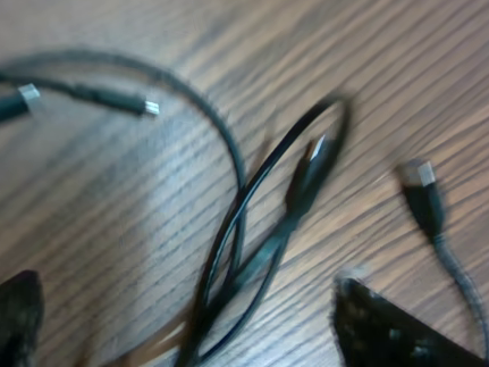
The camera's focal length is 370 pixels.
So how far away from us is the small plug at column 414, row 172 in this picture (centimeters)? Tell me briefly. Looks like 20.9 cm.
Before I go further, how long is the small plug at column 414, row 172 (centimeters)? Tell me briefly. 4.6 cm, roughly.
